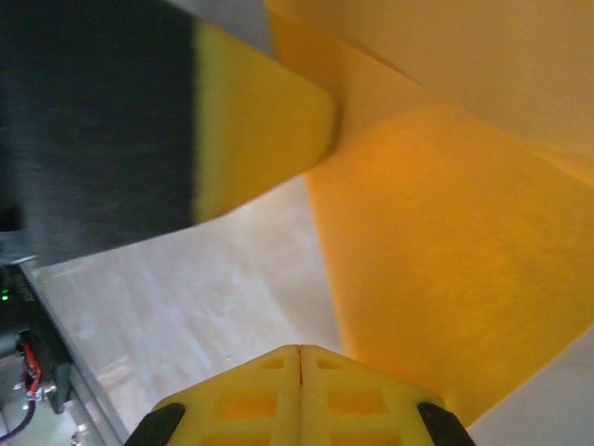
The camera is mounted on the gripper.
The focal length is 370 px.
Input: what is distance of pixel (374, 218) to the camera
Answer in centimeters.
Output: Depth: 8.8 cm.
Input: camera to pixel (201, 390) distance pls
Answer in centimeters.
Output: Depth: 6.8 cm.
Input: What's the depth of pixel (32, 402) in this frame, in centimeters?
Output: That's 37.2 cm.
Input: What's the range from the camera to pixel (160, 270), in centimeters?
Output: Pixel (160, 270) sits about 16.4 cm away.
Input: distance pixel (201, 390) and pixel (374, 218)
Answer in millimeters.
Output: Around 53 mm, point to point.
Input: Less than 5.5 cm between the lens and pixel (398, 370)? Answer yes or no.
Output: no
